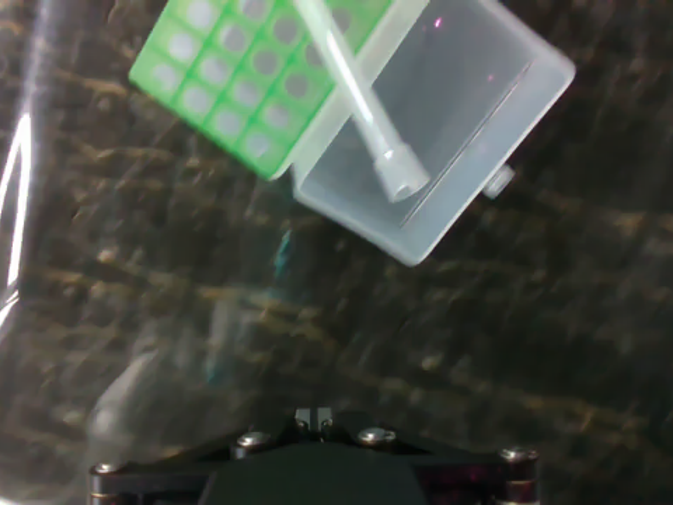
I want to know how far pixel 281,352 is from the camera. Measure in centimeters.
It's roughly 46.0 cm from the lens.
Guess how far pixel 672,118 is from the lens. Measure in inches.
16.2 in, roughly.
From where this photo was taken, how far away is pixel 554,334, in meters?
About 0.450 m.
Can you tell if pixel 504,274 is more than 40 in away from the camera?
no
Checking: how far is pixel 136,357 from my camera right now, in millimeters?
465 mm from the camera.
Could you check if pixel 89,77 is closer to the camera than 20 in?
yes
